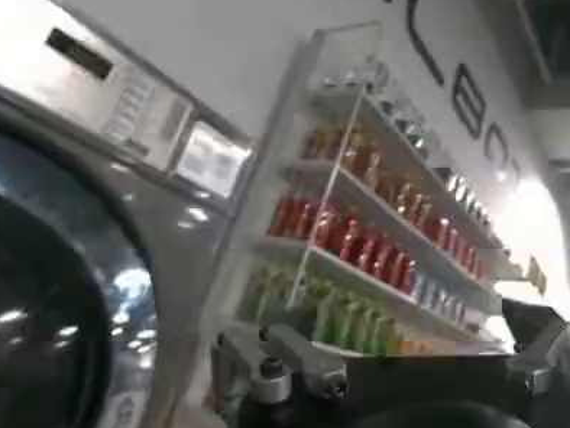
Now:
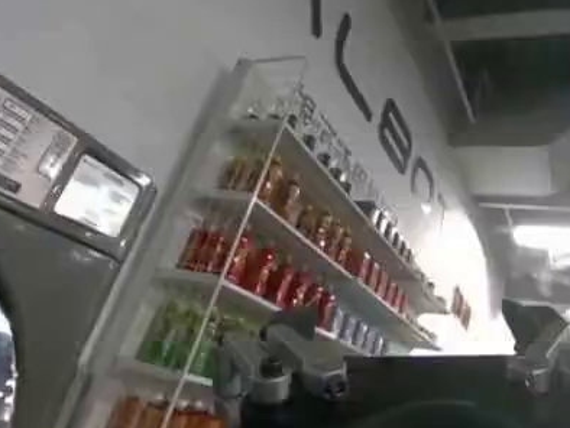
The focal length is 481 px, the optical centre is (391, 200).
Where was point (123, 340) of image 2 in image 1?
[224, 301]
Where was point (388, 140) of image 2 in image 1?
[460, 106]
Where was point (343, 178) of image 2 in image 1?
[420, 145]
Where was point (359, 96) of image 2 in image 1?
[431, 61]
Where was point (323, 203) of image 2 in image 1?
[401, 170]
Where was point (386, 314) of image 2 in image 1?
[465, 281]
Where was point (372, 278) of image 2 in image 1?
[450, 245]
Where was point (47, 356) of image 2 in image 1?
[177, 306]
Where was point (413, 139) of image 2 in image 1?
[486, 103]
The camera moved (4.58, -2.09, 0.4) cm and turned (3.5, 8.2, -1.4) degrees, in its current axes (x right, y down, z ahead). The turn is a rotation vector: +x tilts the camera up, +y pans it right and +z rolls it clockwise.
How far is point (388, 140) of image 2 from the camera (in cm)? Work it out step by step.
Same point in image 1: (460, 106)
Lens distortion: small
Corrected for the turn = (460, 106) rotated by (-3.5, -8.2, 1.4) degrees = (392, 138)
Parallax in x = 392 - 388 = 4 px, too small to triangulate
Depth by eye ~ 373.2 cm
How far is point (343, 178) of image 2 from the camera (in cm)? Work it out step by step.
Same point in image 1: (420, 145)
Lens distortion: small
Corrected for the turn = (420, 145) rotated by (-3.5, -8.2, 1.4) degrees = (352, 174)
Parallax in x = 352 - 343 = 9 px, too small to triangulate
Depth by eye ~ 243.0 cm
